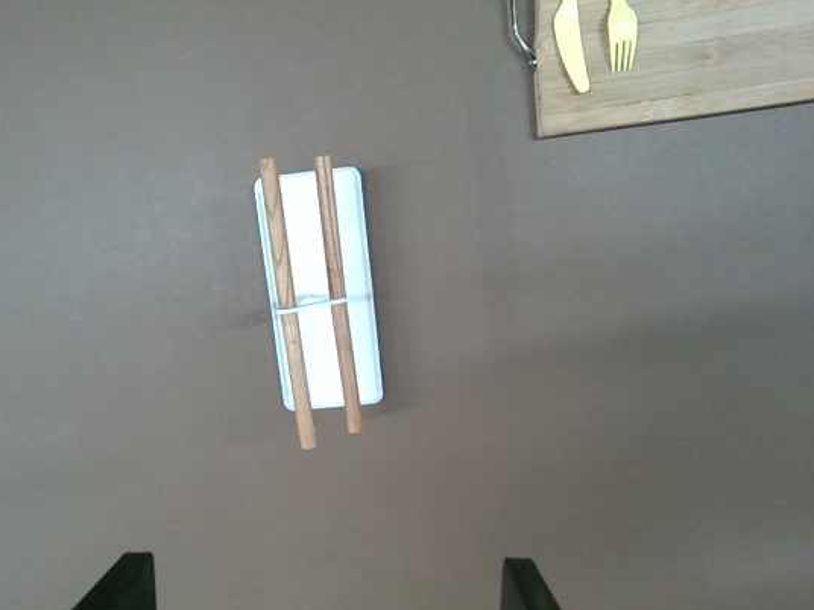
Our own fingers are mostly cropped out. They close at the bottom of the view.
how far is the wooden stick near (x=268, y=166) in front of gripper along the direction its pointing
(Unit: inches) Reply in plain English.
The forward distance from the fingertips along the tool axis to the wooden stick near (x=268, y=166) is 12.4 in.
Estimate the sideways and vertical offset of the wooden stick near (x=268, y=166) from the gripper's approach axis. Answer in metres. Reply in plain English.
The sideways and vertical offset from the gripper's axis to the wooden stick near (x=268, y=166) is 0.067 m left and 0.195 m up.
